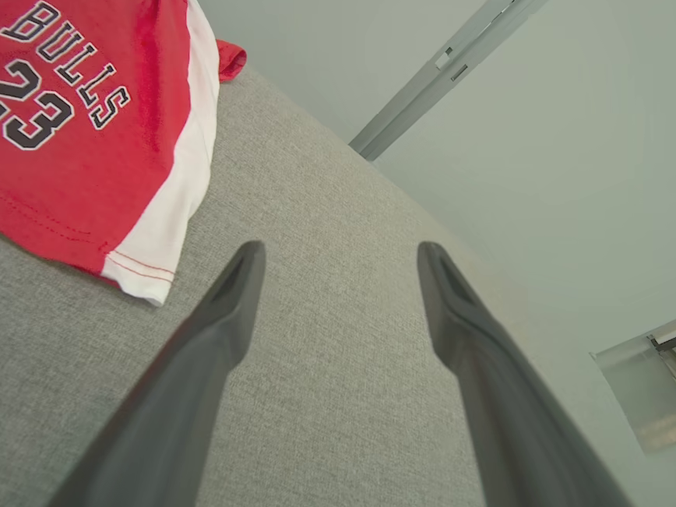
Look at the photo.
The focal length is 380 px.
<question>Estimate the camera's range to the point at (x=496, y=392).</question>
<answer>6.9 cm</answer>
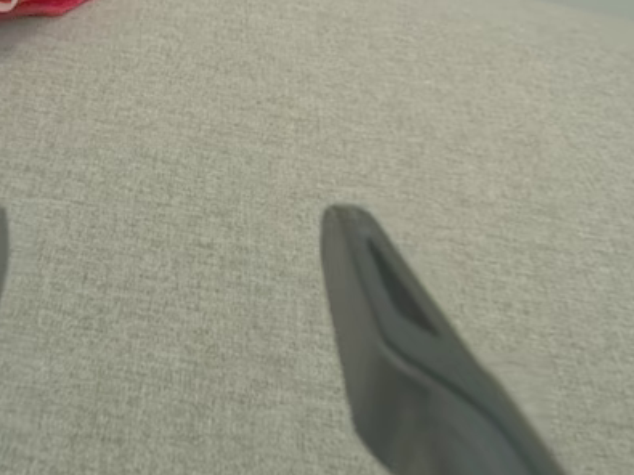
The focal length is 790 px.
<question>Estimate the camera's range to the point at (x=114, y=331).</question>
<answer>20.8 cm</answer>
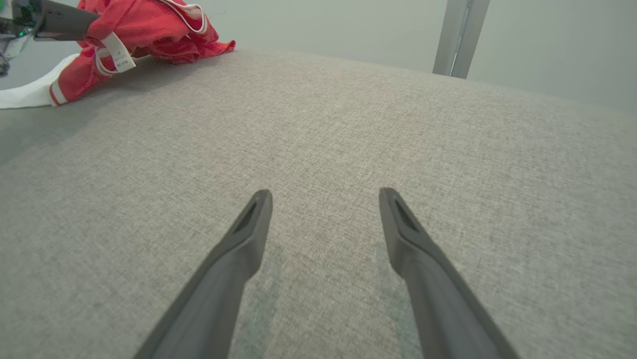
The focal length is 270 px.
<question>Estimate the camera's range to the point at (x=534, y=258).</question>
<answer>11.2 cm</answer>
